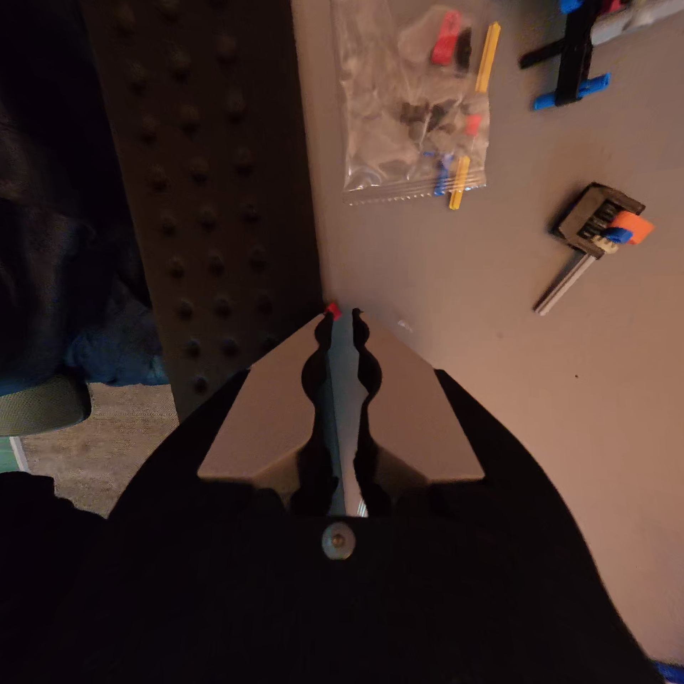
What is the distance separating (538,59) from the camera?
0.388 ft

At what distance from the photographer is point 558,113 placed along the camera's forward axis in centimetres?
12.5

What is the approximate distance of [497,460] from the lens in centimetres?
6.7

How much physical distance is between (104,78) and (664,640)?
1.413 feet

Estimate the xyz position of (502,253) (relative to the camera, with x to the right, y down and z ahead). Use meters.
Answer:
(0.079, -0.044, 0.141)

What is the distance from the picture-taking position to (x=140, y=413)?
111.3cm

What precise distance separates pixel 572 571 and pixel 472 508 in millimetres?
17

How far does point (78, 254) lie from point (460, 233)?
273 millimetres

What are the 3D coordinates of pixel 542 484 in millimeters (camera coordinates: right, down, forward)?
(44, 31, 62)

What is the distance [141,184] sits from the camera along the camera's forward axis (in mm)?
146

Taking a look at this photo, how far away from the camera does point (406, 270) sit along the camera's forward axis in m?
0.151

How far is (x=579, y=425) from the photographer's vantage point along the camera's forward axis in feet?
0.500

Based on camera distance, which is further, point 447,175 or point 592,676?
point 447,175

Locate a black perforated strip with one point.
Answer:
[207,185]

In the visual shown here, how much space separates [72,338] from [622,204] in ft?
1.449

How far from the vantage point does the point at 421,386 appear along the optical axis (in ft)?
0.289

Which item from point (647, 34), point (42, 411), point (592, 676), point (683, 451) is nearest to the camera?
point (592, 676)

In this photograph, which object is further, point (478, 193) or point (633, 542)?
point (633, 542)
